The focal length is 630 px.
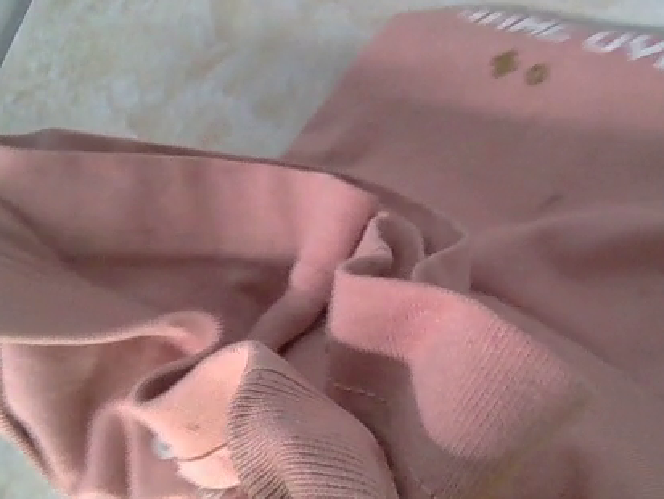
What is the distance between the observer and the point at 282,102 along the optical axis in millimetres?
347

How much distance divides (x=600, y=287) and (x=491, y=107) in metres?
0.088

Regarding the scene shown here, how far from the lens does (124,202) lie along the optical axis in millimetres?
162

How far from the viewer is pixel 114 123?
18.03 inches

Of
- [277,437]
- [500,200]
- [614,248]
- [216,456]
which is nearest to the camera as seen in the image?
[277,437]

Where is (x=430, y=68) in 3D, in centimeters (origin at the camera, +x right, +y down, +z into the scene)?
(4.1, -7.5, 26.4)

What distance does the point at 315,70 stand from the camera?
0.338 m

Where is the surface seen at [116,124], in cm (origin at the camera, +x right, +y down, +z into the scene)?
(-14.8, -8.6, 45.5)

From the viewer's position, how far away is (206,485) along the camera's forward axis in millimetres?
130

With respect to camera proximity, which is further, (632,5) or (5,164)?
(632,5)

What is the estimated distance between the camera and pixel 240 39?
0.393 meters

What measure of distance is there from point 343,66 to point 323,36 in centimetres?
2.9

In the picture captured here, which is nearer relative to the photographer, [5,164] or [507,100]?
[5,164]

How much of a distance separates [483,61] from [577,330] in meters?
0.119

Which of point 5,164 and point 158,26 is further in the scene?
point 158,26

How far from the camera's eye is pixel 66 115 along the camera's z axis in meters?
0.511

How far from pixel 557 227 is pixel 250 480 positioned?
0.145 meters

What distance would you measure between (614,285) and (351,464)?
135 millimetres

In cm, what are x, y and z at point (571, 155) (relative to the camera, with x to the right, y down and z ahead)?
(8.0, -3.2, 20.7)

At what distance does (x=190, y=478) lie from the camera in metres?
0.132

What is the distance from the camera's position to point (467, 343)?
0.073 meters

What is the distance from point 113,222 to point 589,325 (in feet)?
0.435

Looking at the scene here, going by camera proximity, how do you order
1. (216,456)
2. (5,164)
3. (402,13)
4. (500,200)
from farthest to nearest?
(402,13), (500,200), (5,164), (216,456)
